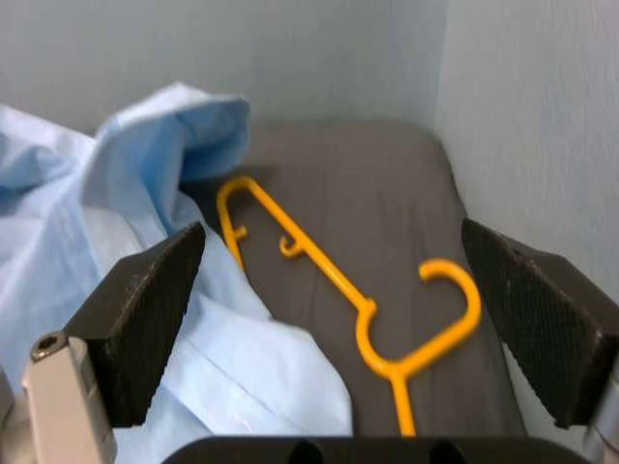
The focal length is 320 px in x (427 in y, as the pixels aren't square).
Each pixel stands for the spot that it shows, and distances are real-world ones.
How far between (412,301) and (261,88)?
35.3 centimetres

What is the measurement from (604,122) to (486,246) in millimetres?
133

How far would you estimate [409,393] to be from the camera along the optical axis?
0.263 m

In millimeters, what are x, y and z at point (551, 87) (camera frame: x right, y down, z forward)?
(170, -76, 213)

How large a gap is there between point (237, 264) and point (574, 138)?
29.1cm

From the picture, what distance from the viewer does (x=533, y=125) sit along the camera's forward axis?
232 millimetres

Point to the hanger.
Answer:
[338,280]

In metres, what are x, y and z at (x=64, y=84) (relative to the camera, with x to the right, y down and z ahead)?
(-0.432, -0.201, 0.549)

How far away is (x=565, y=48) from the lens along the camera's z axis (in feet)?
0.664

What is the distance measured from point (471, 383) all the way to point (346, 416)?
0.380 ft

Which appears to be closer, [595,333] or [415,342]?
[595,333]

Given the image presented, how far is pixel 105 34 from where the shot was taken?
0.496 meters

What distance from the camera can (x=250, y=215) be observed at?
0.387m

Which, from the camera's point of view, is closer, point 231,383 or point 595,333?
point 595,333

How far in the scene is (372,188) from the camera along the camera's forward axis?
41.7 centimetres

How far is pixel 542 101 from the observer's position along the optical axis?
0.223 meters

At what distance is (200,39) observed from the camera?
0.483 m

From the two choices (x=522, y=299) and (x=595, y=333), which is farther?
(x=522, y=299)
